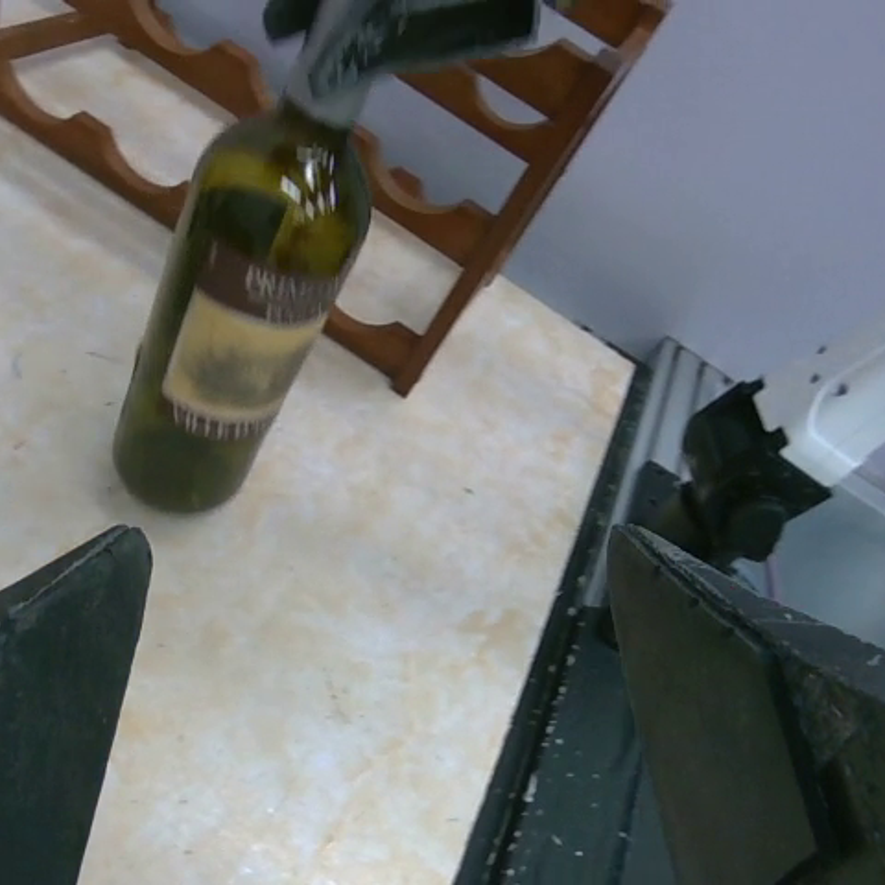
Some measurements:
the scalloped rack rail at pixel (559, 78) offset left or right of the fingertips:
0.101 m to the right
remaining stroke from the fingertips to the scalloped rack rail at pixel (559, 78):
0.354 m
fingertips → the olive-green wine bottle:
0.181 m
